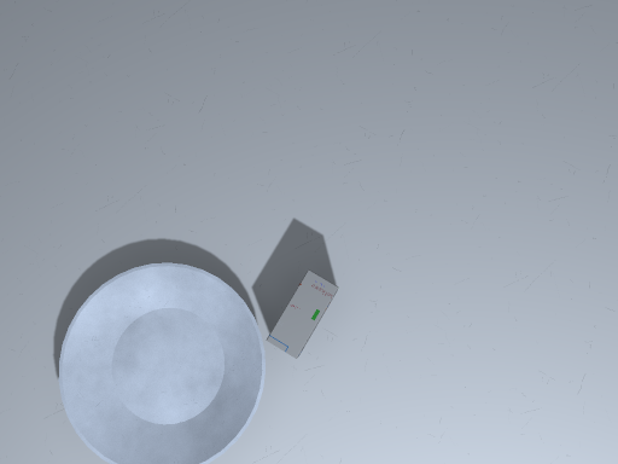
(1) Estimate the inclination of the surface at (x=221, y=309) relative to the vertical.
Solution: 59°
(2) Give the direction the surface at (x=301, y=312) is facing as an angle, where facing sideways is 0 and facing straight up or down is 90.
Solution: 90°
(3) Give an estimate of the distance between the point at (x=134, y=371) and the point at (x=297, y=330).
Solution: 16 cm
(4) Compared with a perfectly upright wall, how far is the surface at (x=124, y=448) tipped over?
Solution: 57°
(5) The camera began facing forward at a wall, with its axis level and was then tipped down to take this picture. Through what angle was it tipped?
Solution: 81°
